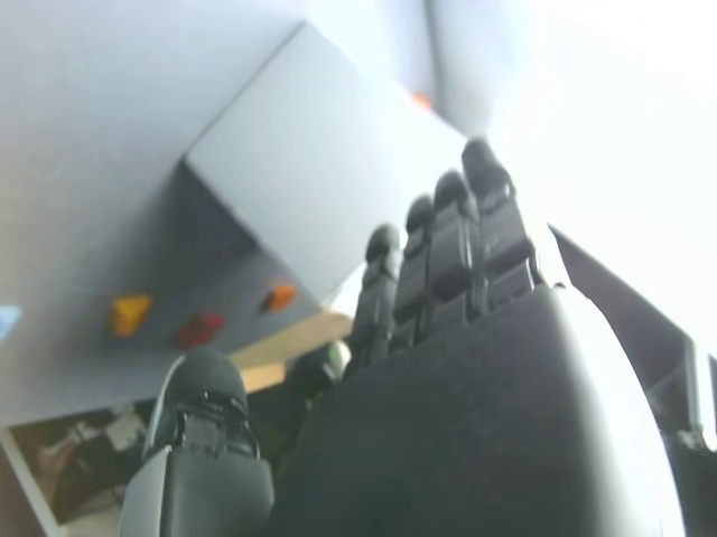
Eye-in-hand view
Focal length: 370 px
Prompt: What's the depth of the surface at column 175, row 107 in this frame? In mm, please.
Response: 255 mm.

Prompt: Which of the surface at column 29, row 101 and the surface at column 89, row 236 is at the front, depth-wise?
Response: The surface at column 29, row 101.

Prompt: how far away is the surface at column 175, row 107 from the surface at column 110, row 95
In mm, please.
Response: 41 mm.

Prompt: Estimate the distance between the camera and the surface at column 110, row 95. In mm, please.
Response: 221 mm.

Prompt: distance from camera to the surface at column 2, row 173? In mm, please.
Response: 209 mm.

